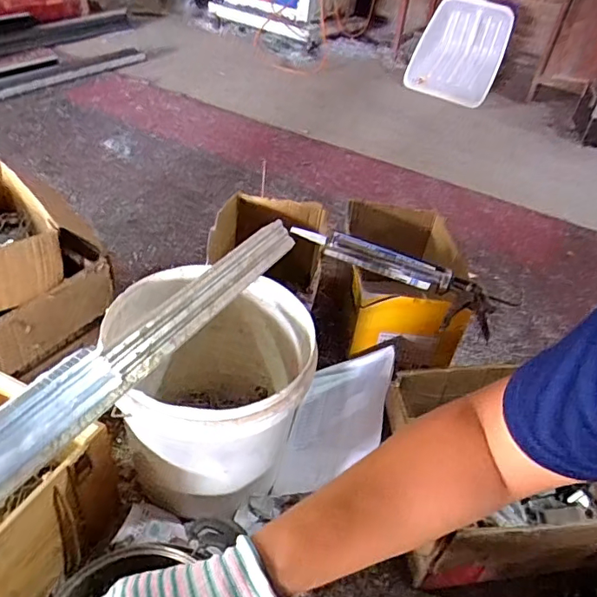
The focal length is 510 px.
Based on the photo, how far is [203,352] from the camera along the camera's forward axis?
963 mm

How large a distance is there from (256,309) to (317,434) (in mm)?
269

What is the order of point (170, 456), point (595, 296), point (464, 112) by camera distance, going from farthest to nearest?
point (464, 112) → point (595, 296) → point (170, 456)

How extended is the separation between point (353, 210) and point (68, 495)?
0.847 m

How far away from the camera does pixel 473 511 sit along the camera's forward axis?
1.358ft

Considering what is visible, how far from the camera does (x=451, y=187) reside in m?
1.932

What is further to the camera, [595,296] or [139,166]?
[139,166]

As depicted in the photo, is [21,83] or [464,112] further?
[464,112]

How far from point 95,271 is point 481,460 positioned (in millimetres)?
841

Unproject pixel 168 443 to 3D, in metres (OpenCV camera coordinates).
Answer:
(-0.168, 0.188, 0.661)

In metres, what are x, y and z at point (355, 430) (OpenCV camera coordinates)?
(0.098, 0.228, 0.882)

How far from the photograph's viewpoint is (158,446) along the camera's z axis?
2.238ft

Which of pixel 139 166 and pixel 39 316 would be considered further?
pixel 139 166

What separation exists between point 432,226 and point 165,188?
93.0cm

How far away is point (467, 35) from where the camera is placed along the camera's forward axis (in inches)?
98.29

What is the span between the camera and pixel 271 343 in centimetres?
87.6

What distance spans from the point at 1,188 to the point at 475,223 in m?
1.353

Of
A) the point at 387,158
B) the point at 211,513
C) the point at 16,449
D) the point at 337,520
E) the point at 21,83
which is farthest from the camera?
the point at 21,83

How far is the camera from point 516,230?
5.474 ft

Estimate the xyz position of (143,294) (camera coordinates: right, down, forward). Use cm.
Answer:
(-24.1, -0.6, 79.7)

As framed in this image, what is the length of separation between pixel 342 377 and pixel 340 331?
0.659 ft

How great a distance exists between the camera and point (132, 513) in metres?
0.752

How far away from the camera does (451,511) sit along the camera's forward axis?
406 millimetres
